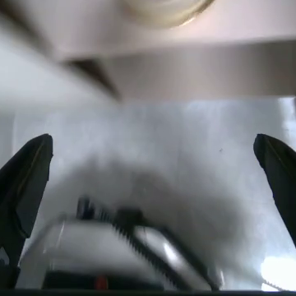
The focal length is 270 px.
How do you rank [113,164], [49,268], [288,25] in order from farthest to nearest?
[113,164] > [49,268] > [288,25]

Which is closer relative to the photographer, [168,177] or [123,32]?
[123,32]

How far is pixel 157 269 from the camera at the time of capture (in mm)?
505

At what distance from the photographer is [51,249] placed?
0.558 metres

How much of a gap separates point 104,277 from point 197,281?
18.3 cm

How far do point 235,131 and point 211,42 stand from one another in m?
0.387

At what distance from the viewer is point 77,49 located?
0.387 metres

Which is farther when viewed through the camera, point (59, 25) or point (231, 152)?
point (231, 152)

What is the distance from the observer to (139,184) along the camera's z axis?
2.478 ft

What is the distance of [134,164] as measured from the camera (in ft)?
2.491

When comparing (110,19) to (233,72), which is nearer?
(110,19)

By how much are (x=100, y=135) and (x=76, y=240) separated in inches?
12.98

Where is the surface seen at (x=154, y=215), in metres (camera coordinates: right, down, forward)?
(0.017, 0.186, 0.743)

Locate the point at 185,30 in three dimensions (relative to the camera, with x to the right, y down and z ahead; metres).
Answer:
(0.048, -0.151, 0.350)

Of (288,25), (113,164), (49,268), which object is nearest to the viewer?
(288,25)

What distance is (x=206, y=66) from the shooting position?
0.596 meters

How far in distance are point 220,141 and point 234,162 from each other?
0.065 metres

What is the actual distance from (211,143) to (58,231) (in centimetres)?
42.4

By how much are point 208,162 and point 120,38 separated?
43.1 centimetres

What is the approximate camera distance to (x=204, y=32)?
1.126 ft

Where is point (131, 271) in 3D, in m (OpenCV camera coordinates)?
(-0.031, 0.240, 0.524)

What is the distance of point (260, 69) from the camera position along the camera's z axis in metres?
0.571

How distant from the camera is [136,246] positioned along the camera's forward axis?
51.6 cm
